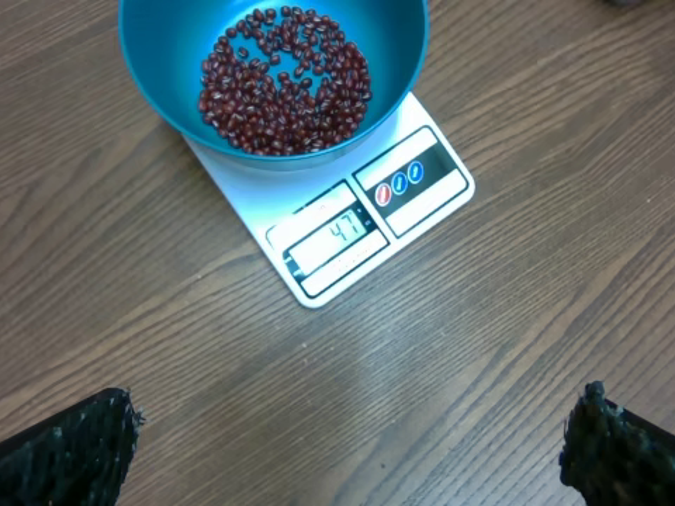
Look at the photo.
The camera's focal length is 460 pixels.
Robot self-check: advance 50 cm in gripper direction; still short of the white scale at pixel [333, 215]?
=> No
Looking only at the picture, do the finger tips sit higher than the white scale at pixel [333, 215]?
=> No.
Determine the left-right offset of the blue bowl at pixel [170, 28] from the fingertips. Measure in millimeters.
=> 115 mm left, roughly.
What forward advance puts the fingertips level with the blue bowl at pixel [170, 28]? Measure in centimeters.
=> 23.8 cm more.
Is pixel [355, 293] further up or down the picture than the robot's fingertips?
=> In the picture, pixel [355, 293] appears further up.
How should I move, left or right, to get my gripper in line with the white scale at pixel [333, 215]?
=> I'd say left.
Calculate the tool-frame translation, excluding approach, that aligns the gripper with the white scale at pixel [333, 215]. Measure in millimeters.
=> You'd move 17 mm left and 42 mm down.
